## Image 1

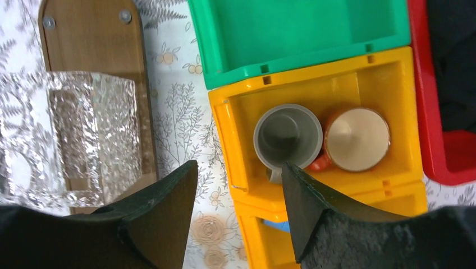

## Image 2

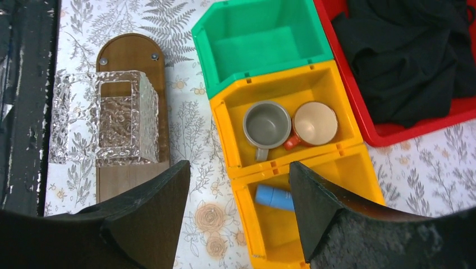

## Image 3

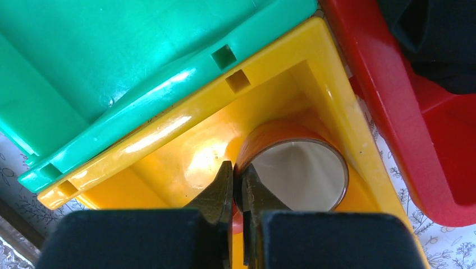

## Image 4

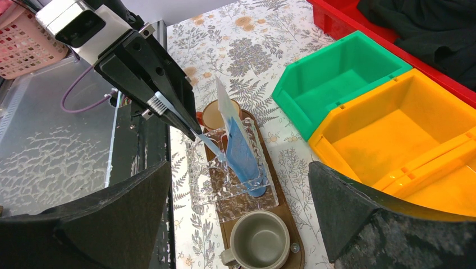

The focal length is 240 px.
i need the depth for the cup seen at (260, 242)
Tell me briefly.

Somewhere near 309 mm.

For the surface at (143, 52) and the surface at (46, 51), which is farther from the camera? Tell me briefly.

Probably the surface at (46, 51).

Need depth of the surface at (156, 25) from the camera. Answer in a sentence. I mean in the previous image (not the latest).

Its depth is about 148 mm.

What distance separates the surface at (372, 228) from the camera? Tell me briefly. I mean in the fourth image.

Approximately 78 mm.

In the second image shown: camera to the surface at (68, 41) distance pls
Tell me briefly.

Approximately 394 mm.

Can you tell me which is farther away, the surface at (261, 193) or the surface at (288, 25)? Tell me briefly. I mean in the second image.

The surface at (288, 25), I'd say.

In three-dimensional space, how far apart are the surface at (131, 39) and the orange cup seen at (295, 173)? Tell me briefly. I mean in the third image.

Straight line: 134 mm.

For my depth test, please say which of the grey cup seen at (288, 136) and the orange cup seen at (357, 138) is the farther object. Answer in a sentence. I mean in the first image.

The grey cup is the more distant one.

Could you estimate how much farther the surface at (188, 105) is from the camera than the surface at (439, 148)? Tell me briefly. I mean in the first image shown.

68 mm, approximately.

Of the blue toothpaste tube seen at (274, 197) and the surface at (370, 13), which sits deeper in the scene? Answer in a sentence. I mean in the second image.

The surface at (370, 13), it's more distant.

